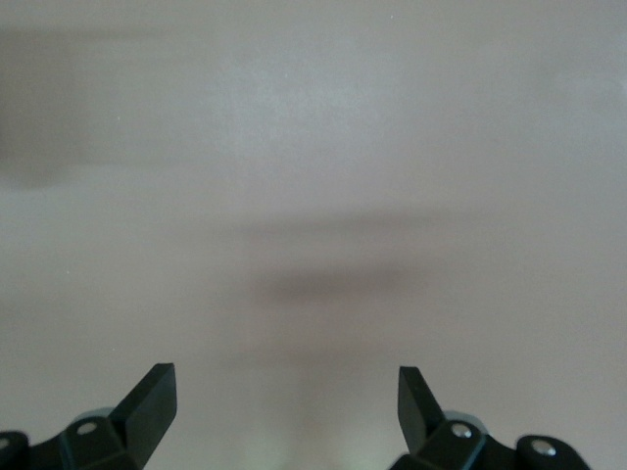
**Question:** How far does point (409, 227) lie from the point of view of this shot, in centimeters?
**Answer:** 56.1 cm

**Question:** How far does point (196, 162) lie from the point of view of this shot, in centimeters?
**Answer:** 53.9 cm

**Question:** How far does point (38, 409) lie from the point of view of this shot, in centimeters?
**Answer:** 62.0 cm

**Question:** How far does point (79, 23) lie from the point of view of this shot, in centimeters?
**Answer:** 50.0 cm

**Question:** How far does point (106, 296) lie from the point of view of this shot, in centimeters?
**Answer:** 58.0 cm

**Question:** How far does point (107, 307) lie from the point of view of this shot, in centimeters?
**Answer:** 58.5 cm

